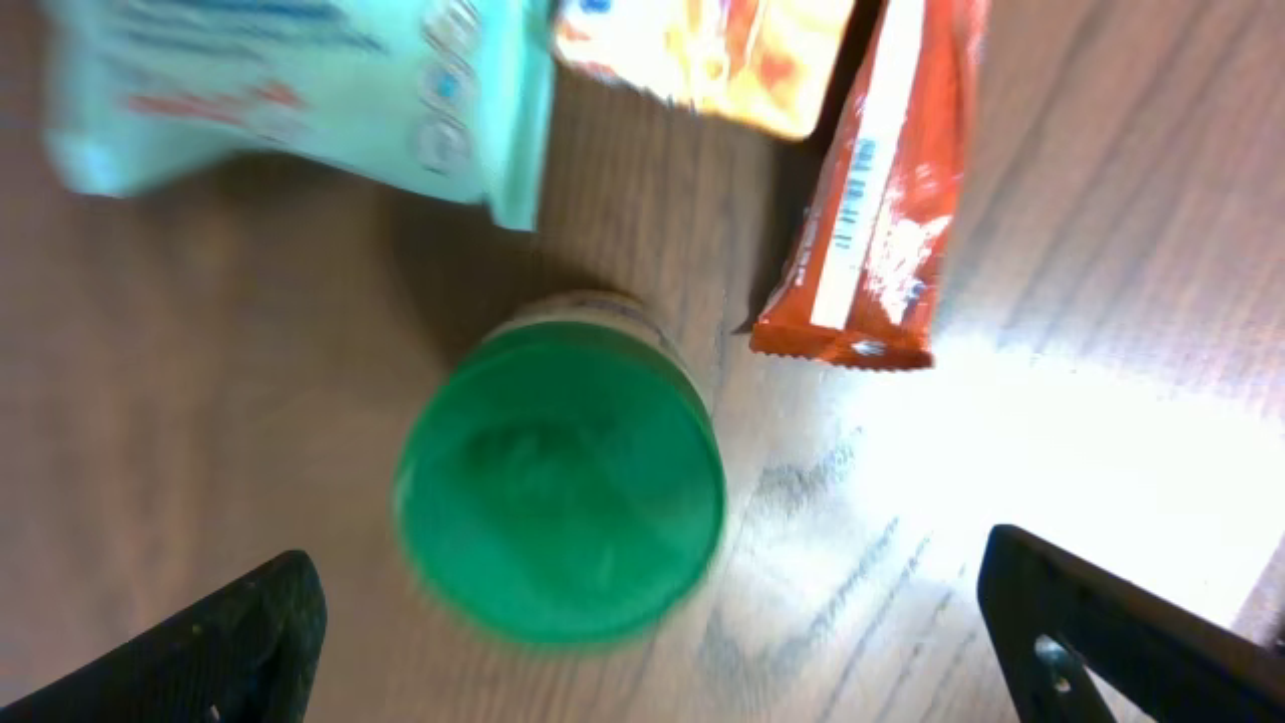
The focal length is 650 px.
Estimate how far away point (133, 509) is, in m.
0.217
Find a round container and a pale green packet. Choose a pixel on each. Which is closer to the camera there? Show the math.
Round container: at (559, 493), depth ≈ 13.1 cm
Pale green packet: at (394, 89), depth ≈ 16.1 cm
Depths: 13.1 < 16.1
Answer: round container
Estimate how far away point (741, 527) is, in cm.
22.1
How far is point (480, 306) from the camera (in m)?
0.204
